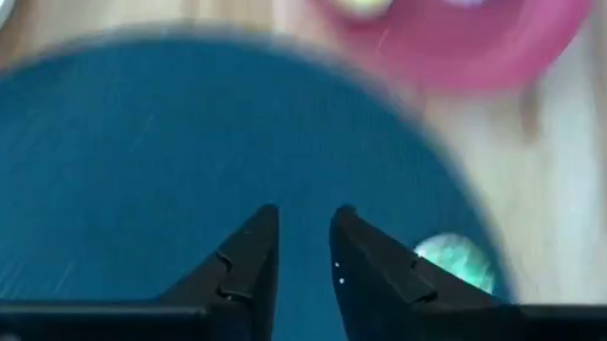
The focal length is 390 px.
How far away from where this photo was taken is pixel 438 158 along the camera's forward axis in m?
0.241

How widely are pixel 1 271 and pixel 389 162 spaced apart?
0.213 m

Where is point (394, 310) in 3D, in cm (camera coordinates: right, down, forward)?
(1.5, 2.4, 6.7)

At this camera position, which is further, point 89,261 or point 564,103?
point 564,103

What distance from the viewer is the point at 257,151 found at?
0.705 feet

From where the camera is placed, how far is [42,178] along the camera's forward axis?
18.7cm

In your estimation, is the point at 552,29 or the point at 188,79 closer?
the point at 188,79

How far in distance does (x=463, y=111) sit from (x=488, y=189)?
0.052 meters

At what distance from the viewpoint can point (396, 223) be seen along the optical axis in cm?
23.0

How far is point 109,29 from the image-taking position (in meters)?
0.204

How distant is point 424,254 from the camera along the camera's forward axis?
0.745 feet

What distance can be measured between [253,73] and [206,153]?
0.054 metres

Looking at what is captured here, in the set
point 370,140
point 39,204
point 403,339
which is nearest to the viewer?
point 403,339

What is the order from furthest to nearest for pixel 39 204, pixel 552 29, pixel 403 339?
pixel 552 29 → pixel 39 204 → pixel 403 339

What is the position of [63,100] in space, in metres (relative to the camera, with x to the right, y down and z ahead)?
(-0.127, -0.037, 0.193)

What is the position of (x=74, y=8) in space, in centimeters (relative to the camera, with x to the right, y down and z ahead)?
(-12.7, -8.9, 20.0)

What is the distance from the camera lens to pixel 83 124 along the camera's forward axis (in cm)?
19.4

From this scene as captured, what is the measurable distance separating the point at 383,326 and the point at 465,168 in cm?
19.9

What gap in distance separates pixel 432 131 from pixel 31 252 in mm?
235

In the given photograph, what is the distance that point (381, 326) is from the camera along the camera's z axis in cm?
7.2

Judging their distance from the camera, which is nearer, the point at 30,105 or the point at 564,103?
the point at 30,105

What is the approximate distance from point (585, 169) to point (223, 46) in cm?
25.1

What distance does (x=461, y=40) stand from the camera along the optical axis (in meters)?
0.251
